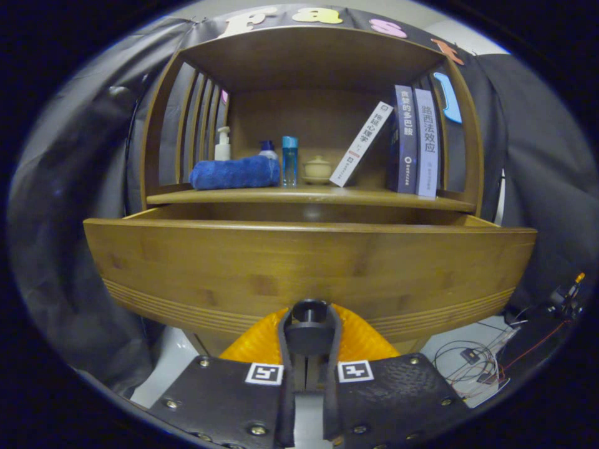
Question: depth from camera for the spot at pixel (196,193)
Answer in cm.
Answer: about 30.0 cm

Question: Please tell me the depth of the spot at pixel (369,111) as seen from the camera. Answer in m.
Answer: about 0.506 m

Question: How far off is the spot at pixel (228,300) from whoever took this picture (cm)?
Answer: about 15.3 cm

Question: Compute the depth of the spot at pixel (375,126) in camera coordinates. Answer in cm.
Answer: about 36.1 cm

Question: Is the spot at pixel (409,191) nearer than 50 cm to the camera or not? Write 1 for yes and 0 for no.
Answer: 1

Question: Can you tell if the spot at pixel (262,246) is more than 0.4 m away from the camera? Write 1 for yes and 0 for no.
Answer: 0

